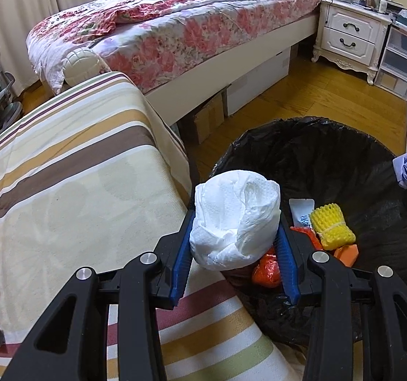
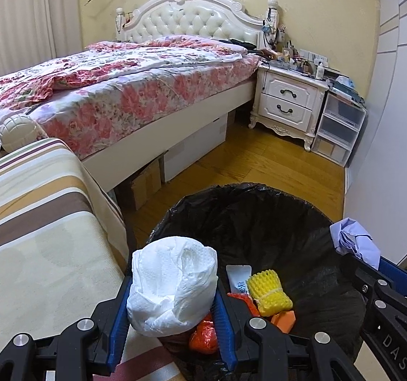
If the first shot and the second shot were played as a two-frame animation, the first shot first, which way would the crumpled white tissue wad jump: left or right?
left

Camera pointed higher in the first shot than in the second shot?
no

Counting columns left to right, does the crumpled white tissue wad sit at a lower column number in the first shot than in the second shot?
no

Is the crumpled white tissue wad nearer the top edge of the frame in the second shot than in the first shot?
no

